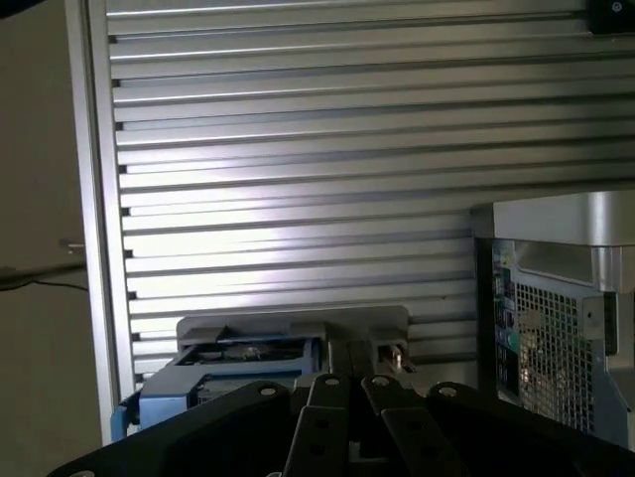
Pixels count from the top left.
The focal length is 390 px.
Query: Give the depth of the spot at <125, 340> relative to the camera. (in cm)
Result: 37.2 cm
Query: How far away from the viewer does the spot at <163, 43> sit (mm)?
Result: 363 mm
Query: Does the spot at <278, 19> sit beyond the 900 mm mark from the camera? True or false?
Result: False
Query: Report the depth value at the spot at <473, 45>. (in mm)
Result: 363 mm
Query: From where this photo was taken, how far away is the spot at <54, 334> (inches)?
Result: 48.0 in
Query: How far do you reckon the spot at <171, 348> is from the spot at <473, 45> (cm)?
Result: 40.5 cm
